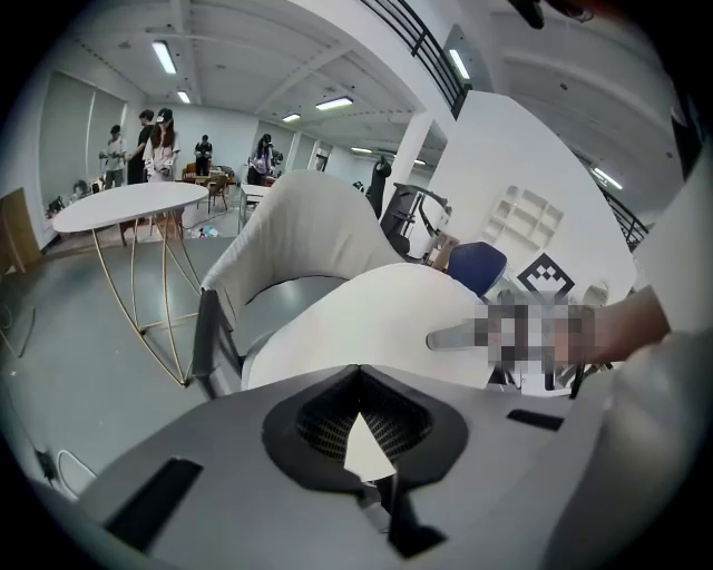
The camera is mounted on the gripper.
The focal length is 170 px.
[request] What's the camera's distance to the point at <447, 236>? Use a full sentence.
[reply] The camera depth at the point at <447, 236> is 2.30 metres.
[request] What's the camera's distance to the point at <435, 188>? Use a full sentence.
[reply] The camera depth at the point at <435, 188> is 2.71 metres.
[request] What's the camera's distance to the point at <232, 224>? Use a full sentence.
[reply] The camera depth at the point at <232, 224> is 2.35 metres.
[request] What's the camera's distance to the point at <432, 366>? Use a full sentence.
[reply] The camera depth at the point at <432, 366> is 0.20 metres.
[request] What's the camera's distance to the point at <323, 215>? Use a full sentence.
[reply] The camera depth at the point at <323, 215> is 0.40 metres.
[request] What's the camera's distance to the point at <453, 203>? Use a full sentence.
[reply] The camera depth at the point at <453, 203> is 2.52 metres.
